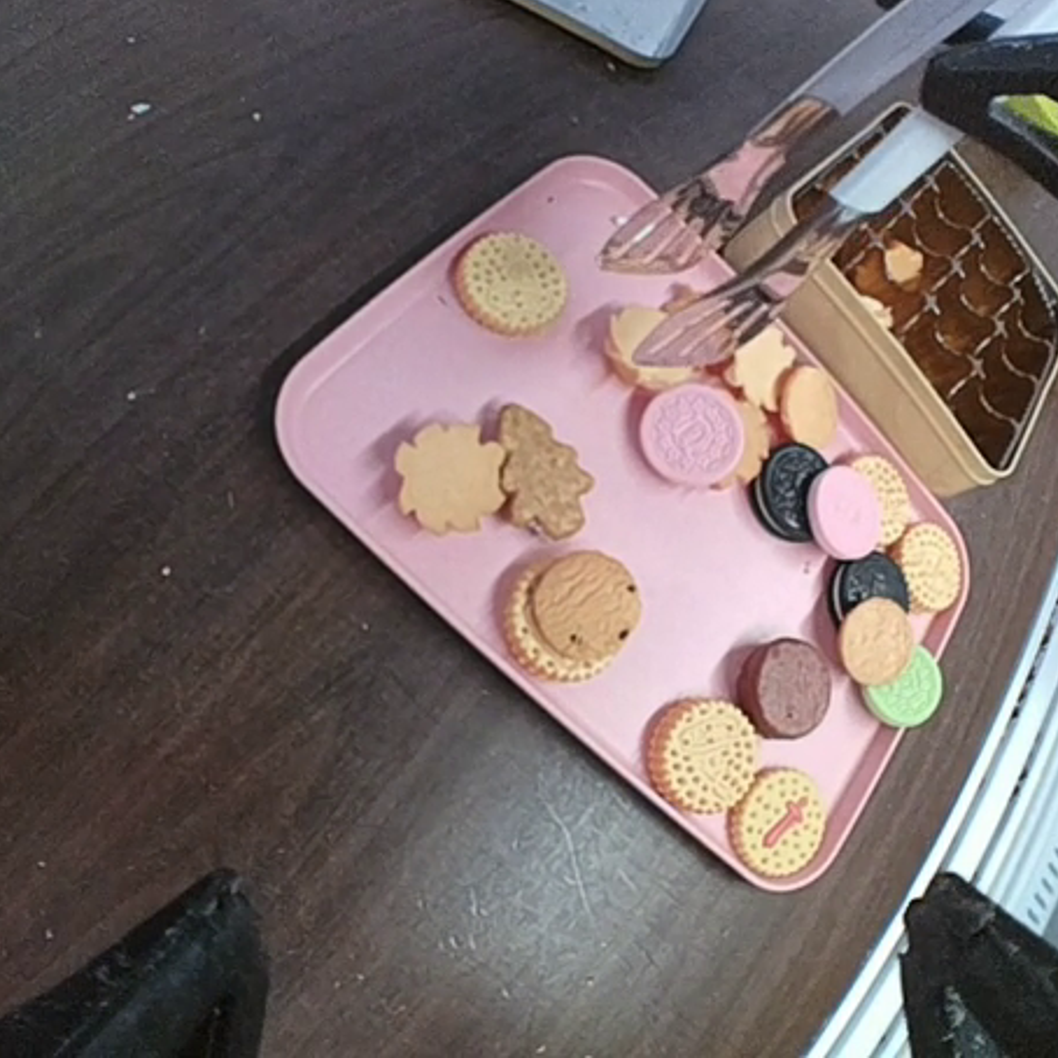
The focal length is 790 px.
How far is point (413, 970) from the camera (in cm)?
25.5
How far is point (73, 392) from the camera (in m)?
0.252
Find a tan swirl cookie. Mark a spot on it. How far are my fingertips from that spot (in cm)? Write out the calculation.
Where the fingertips would meet: at (585, 929), depth ≈ 9.3 cm
Tan swirl cookie: at (450, 469), depth ≈ 28.8 cm
Forward = object depth − fingertip depth = 28.8 − 9.3 = 19.5 cm
Right of the fingertips ≈ -4.8 cm
Down from the fingertips ≈ -7.3 cm
Total distance = √(forward² + right² + down²) = √(19.5² + (-4.8)² + (-7.3)²) = 21.4 cm
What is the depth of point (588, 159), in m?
0.351
